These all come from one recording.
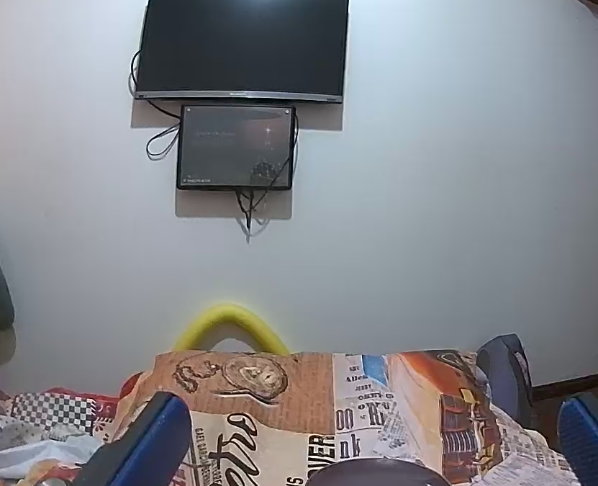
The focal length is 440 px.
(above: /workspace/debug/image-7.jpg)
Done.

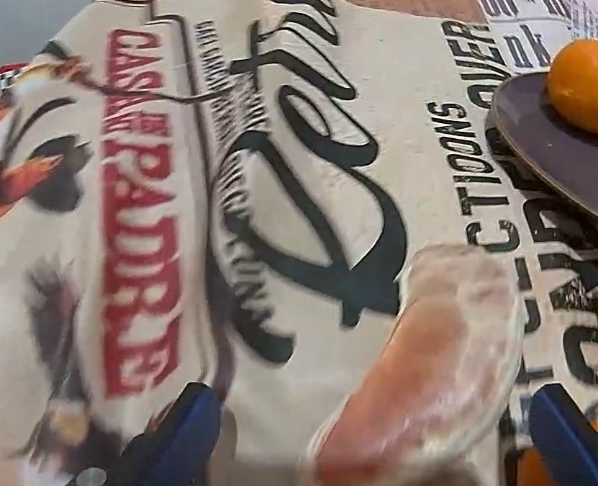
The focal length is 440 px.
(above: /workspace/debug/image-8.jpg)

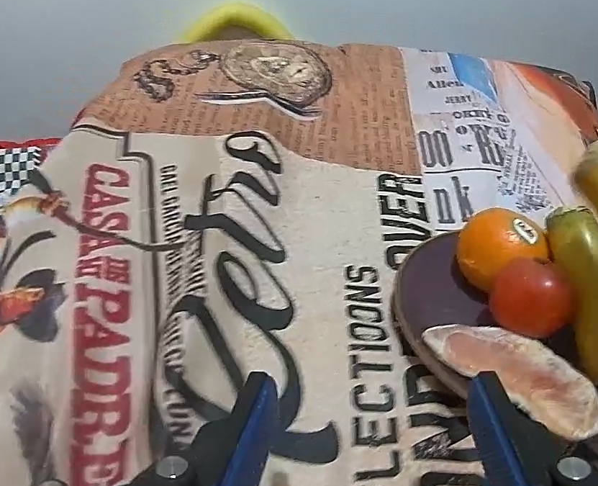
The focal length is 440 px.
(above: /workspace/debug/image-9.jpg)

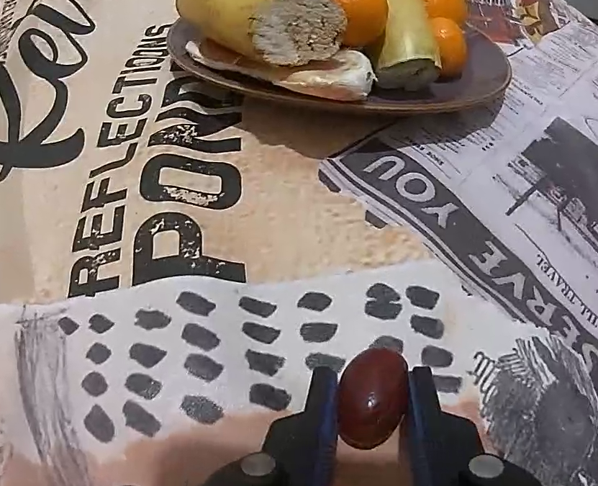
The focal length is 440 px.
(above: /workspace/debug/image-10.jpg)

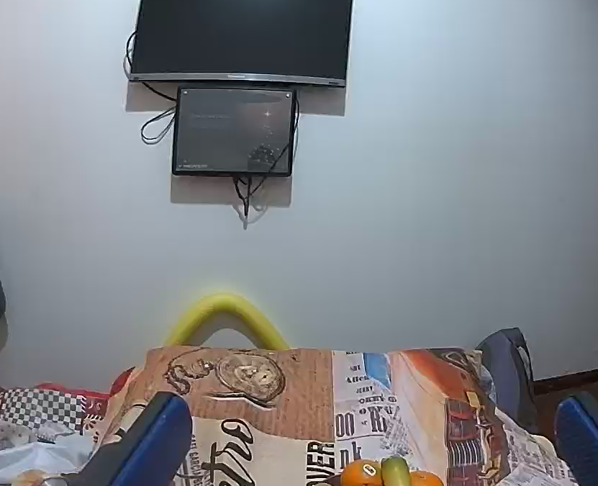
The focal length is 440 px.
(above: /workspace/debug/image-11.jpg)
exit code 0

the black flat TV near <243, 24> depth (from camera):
4 ft.
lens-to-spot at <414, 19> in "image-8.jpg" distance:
1 ft.
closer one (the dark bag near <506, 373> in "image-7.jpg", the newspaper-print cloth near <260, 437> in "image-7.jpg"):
The newspaper-print cloth.
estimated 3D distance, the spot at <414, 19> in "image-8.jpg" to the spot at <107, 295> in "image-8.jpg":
1 ft.
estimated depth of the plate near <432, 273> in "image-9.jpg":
1 ft.
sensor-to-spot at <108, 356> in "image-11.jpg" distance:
5 ft.
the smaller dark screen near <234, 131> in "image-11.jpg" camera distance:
5 ft.
